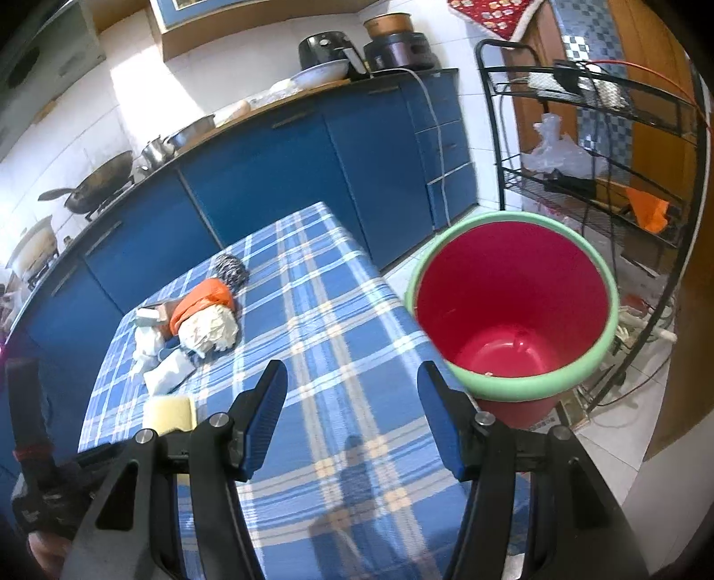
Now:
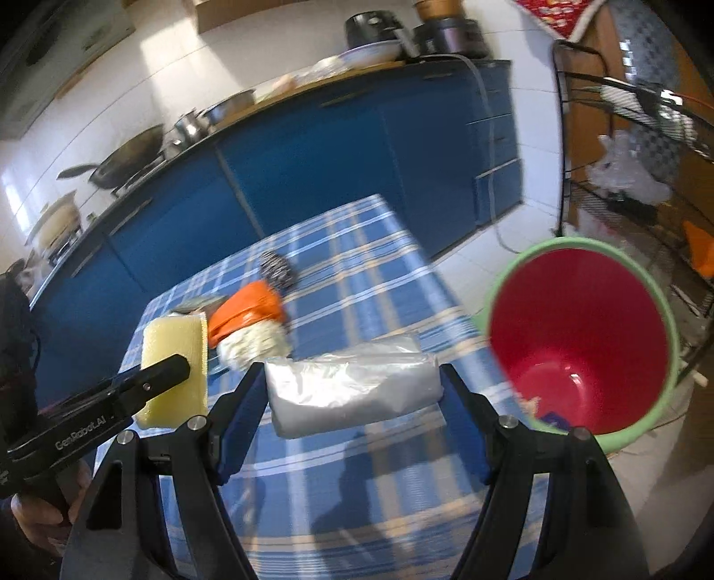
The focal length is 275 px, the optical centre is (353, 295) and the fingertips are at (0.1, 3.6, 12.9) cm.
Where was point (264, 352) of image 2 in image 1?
[214, 329]
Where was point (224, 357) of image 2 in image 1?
[183, 337]
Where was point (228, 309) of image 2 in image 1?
[187, 301]
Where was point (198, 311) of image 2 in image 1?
[162, 305]
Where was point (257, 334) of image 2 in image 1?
[209, 316]
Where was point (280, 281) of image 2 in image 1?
[233, 277]
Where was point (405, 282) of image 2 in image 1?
[336, 265]
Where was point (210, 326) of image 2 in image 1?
[172, 315]
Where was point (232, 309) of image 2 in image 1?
[190, 300]
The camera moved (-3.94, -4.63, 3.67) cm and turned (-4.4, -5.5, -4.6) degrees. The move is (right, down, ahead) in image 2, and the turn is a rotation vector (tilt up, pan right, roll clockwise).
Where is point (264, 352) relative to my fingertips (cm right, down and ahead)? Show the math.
Match in image 1: (214, 329)
Lens distortion: noticeable, but triangulation still works here
Corrected for the turn = (214, 329) rotated by (4.4, 5.5, 4.6) degrees = (245, 297)
Shift in y = 297 - 352 = -55 px
Pixels from centre = 297 - 295 = 2 px
Depth = (focal length · move down - pixels from centre · move ahead) / shift = (275 · (-4.63) - 2 · 3.67) / (-55) = (-1273.25 - 7.34) / (-55) = -1280.59 / (-55) = 23.3 cm
Right of the camera ≈ -8.0 cm
Down from the camera ≈ 5.1 cm
Offset = (right, down, depth) - fingertips = (-8.0, 5.1, 23.3) - (0.1, 3.6, 12.9) = (-8.1, 1.5, 10.4) cm
Would closing now pinch that exact spot? no
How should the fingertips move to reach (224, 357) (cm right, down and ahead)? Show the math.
Match in image 1: (183, 337)
Lens distortion: noticeable, but triangulation still works here
Corrected for the turn = (183, 337) rotated by (4.4, 5.5, 4.6) degrees = (217, 302)
Shift in y = 302 - 357 = -55 px
Pixels from centre = 302 - 295 = 7 px
Depth = (focal length · move down - pixels from centre · move ahead) / shift = (275 · (-4.63) - 7 · 3.67) / (-55) = (-1273.25 - 25.69) / (-55) = -1298.94 / (-55) = 23.6 cm
Right of the camera ≈ -12.3 cm
Down from the camera ≈ 5.9 cm
Offset = (right, down, depth) - fingertips = (-12.3, 5.9, 23.6) - (0.1, 3.6, 12.9) = (-12.4, 2.3, 10.7) cm
Would closing now pinch that exact spot? no
